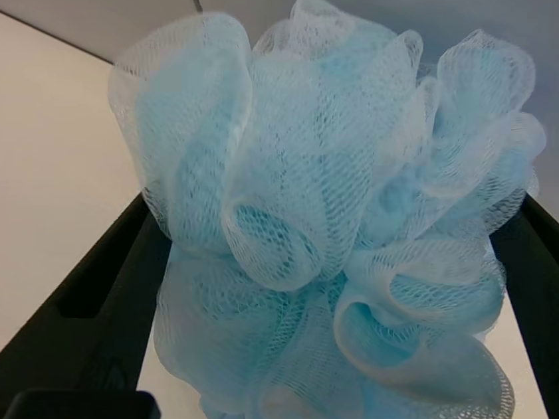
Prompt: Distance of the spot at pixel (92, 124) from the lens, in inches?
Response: 12.3

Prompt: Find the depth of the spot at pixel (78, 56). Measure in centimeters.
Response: 33.3

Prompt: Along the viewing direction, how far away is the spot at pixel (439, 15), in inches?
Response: 5.4

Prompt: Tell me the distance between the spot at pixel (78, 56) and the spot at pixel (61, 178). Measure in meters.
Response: 0.103

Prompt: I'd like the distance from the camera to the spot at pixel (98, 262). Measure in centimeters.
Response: 9.4

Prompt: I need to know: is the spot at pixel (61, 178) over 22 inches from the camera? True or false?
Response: False.

